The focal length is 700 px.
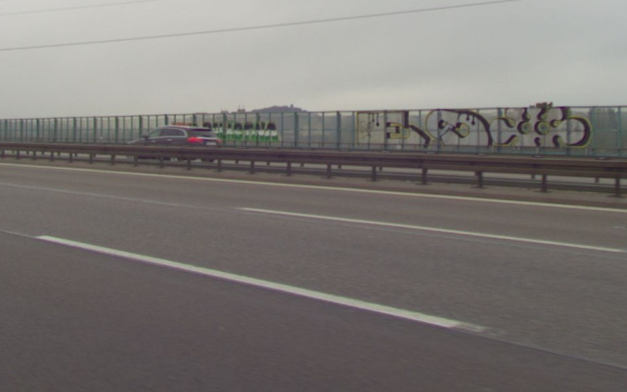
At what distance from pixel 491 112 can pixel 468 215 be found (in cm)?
2528

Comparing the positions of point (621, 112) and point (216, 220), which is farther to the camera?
point (621, 112)

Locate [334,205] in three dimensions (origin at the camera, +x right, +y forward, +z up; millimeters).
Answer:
(387, 13164, -168)

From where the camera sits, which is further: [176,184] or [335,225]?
[176,184]

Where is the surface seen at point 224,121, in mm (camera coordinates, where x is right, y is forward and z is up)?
(-6249, 48662, 5063)

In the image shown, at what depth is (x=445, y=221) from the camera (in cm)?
1106

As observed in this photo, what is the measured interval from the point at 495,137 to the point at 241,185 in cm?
2115

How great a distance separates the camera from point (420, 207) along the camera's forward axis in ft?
42.0

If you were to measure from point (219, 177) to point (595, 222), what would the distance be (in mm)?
11032

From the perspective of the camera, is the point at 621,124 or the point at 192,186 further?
the point at 621,124

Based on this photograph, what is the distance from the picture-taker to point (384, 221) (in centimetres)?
1108

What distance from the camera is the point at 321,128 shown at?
42.8 metres

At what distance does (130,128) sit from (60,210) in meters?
44.5

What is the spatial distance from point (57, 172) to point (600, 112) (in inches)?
936

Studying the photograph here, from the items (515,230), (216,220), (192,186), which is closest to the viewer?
(515,230)

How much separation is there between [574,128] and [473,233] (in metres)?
25.6

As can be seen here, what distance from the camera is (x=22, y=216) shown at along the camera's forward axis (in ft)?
39.4

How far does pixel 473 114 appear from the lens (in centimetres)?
3635

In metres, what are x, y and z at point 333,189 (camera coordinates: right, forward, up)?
(0.43, 15.95, 0.17)

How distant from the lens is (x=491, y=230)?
995cm

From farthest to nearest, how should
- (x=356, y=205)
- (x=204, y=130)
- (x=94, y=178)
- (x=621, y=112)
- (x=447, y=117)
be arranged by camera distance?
(x=204, y=130) > (x=447, y=117) > (x=621, y=112) > (x=94, y=178) > (x=356, y=205)

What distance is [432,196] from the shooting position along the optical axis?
46.5 ft

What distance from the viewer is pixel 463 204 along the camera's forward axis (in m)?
13.4
